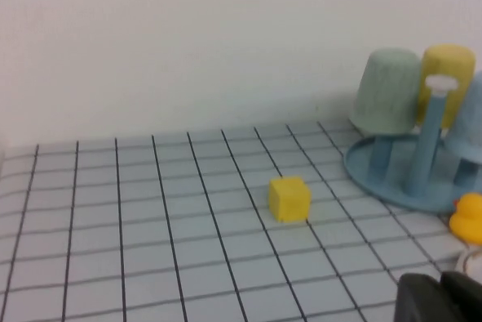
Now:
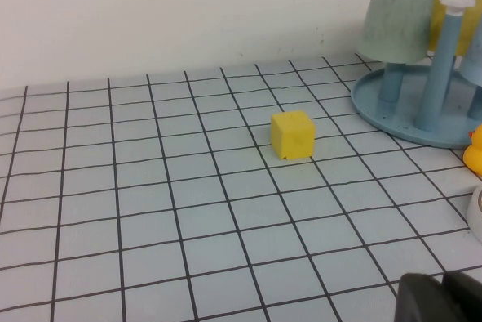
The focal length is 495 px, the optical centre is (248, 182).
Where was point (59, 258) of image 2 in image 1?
[66, 316]
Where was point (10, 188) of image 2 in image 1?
[20, 246]
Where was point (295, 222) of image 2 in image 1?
[291, 283]
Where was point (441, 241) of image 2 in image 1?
hidden
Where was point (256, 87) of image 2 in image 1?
[255, 150]
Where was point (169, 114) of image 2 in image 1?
[172, 174]
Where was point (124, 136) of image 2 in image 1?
[129, 196]
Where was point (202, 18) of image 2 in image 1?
[206, 86]
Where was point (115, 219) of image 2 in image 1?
[120, 278]
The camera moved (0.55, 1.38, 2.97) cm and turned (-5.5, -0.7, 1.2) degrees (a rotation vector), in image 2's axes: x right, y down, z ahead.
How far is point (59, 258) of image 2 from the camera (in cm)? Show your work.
In image 1: (66, 316)
Lens distortion: small
With the camera's turn undone = (66, 316) rotated by (5.5, 0.7, -1.2) degrees = (79, 269)
Disparity in x = 79 - 59 = 20 px
Pixels from centre = 79 - 248 = -169 px
Depth = (focal length × move right - pixels from centre × move ahead) / disparity = (495 × 0.55 - (-169) × 2.97) / 20 = (272.25 - (-501.93)) / 20 = 774.18 / 20 = 38.7 cm
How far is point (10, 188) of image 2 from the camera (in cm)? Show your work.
In image 1: (20, 246)
Lens distortion: small
With the camera's turn undone = (20, 246) rotated by (5.5, 0.7, -1.2) degrees = (30, 203)
Disparity in x = 30 - 10 = 20 px
Pixels from centre = 30 - 248 = -218 px
Depth = (focal length × move right - pixels from centre × move ahead) / disparity = (495 × 0.55 - (-218) × 2.97) / 20 = (272.25 - (-647.46)) / 20 = 919.71 / 20 = 46.0 cm
